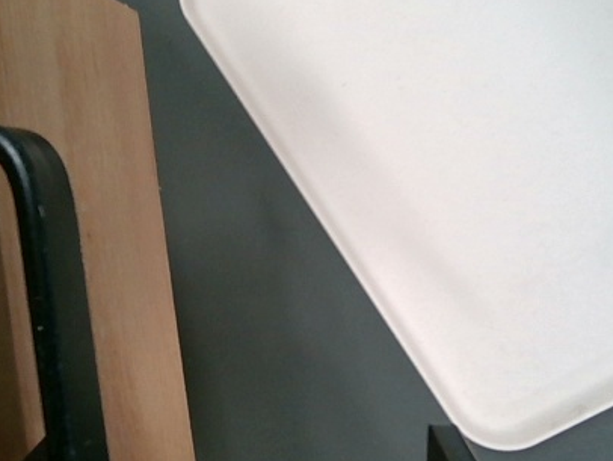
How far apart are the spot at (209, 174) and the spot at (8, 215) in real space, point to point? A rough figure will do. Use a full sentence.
From the spot at (209, 174) to the spot at (8, 215) it is 0.25 metres.
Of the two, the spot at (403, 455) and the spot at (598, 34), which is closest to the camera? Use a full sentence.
In the comparison between the spot at (403, 455) and the spot at (598, 34), the closer to the camera is the spot at (598, 34).
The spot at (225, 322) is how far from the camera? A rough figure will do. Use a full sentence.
The camera sees the spot at (225, 322) at a depth of 0.41 metres.
